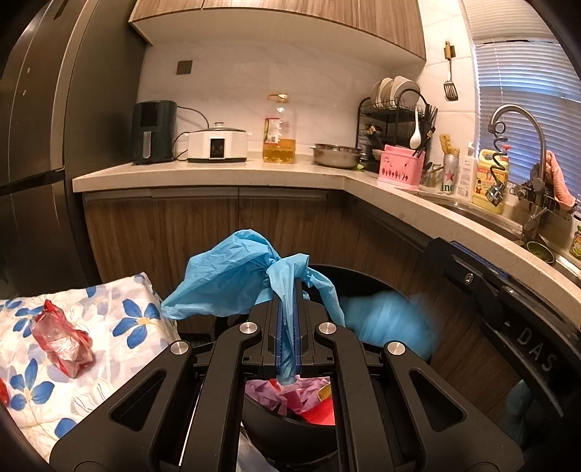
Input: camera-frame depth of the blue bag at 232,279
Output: Approx. 0.130 meters.
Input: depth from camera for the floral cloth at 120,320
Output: Approx. 0.239 meters.
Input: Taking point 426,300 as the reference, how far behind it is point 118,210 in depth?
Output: Approx. 0.221 meters.
